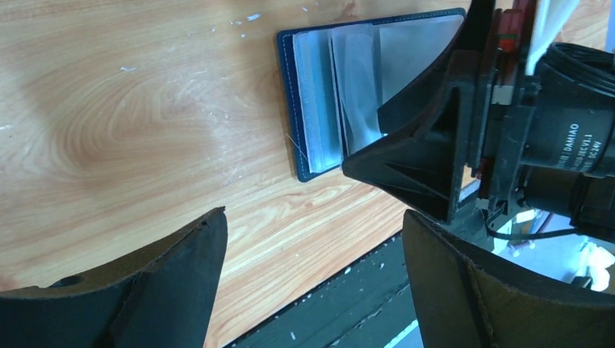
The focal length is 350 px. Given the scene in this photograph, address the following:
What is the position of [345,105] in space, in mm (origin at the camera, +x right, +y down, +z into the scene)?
(28, -50, 254)

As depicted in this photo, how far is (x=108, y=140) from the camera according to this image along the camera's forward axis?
185 mm

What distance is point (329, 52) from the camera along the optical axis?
0.240m

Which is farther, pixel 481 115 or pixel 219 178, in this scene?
pixel 219 178

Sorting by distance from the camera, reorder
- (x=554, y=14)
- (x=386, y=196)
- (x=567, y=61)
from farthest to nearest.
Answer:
(x=386, y=196), (x=567, y=61), (x=554, y=14)

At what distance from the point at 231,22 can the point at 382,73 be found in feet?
0.395

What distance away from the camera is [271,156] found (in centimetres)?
24.2

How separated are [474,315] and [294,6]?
0.687ft

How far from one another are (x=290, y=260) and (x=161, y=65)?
6.47 inches

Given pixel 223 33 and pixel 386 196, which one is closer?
pixel 223 33

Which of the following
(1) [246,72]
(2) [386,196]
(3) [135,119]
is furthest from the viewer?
(2) [386,196]

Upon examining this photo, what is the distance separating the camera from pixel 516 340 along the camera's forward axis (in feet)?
0.209

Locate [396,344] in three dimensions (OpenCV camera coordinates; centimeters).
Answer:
(9.7, 18.6, 37.6)

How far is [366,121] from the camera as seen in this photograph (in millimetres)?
266

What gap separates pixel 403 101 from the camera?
239 mm

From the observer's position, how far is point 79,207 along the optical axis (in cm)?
18.5

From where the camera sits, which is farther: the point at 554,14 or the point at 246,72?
the point at 246,72

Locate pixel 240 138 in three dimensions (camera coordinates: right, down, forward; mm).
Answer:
(-43, -23, 227)

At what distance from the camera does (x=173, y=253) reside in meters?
0.096

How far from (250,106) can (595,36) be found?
55.8 centimetres

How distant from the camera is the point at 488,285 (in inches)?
2.96

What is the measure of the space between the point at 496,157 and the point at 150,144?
182mm

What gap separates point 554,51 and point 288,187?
0.577 ft
